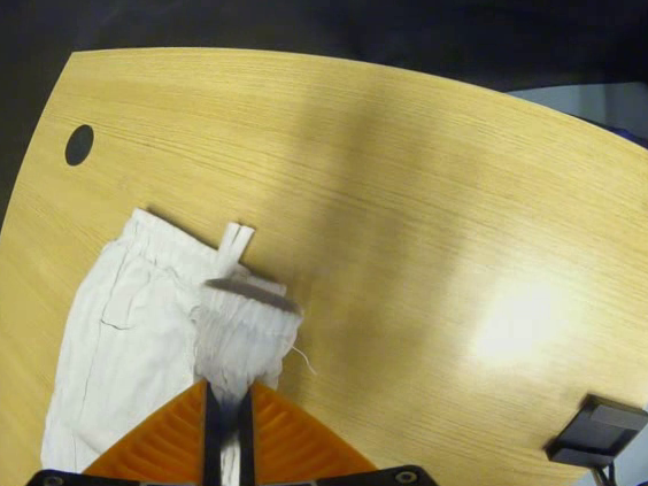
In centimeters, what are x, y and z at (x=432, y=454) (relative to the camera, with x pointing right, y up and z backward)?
(8.3, -15.1, -20.5)

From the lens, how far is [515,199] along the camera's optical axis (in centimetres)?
21.5

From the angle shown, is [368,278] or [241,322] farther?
[368,278]

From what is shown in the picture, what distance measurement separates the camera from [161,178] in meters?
0.294

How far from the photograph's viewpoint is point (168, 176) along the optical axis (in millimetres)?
292

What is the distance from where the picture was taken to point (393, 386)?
222mm

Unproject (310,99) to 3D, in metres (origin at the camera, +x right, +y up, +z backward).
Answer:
(-0.004, 0.118, -0.260)

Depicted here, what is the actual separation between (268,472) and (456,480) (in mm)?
196

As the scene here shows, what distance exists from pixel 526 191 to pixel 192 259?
23.7 cm

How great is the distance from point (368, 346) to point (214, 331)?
0.121 metres

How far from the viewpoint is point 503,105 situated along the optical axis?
222mm

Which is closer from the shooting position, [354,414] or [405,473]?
[405,473]

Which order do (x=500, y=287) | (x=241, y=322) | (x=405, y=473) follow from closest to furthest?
(x=405, y=473) < (x=241, y=322) < (x=500, y=287)

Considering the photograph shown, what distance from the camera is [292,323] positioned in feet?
0.474

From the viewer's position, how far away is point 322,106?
257 mm

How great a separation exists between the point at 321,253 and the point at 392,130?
0.341ft

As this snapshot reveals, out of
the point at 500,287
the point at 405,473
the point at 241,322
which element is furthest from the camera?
the point at 500,287

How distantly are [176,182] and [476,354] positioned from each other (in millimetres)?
264

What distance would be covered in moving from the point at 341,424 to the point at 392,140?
0.695 feet

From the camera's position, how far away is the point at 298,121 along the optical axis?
0.859 feet

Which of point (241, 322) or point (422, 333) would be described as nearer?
point (241, 322)

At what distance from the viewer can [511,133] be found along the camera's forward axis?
0.718 ft

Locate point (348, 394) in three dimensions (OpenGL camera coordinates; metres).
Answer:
(0.022, -0.109, -0.229)
